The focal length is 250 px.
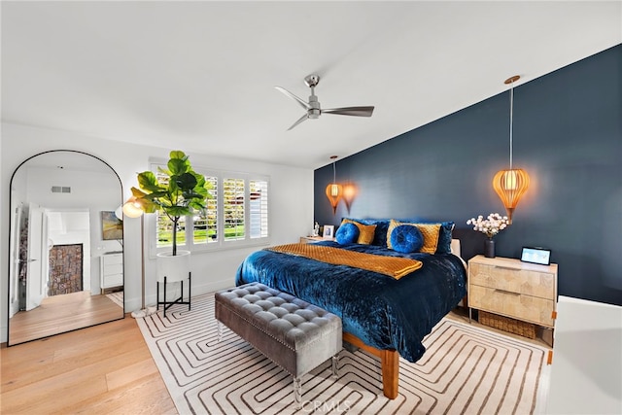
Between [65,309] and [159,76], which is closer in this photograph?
[159,76]

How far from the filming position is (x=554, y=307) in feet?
7.98

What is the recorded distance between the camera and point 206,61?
6.58 feet

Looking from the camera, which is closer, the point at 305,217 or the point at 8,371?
the point at 8,371

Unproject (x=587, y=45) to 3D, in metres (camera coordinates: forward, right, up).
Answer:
(2.43, 2.72, 1.60)

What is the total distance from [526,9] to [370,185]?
10.0ft

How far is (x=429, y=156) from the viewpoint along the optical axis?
3914 mm

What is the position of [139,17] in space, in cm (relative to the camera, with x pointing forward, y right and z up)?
(156, -108, 119)

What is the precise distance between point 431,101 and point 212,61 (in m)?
2.62

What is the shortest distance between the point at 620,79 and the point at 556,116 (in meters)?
0.52

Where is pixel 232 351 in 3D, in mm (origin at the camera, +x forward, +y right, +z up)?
(2391, -756, -1390)

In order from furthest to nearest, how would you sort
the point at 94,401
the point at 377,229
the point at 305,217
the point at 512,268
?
the point at 305,217, the point at 377,229, the point at 512,268, the point at 94,401

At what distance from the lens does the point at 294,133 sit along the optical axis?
3.63 metres

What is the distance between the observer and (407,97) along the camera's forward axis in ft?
9.84

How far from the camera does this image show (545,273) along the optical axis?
248 centimetres

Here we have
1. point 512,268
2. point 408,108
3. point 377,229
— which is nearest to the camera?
point 512,268

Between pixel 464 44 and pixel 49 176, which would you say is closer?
pixel 464 44

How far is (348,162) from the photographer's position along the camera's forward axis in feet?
16.8

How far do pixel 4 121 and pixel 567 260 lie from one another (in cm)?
617

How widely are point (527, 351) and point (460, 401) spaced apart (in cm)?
118

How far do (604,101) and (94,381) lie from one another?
215 inches

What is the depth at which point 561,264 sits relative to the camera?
2.81 metres

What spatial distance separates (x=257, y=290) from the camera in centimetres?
258
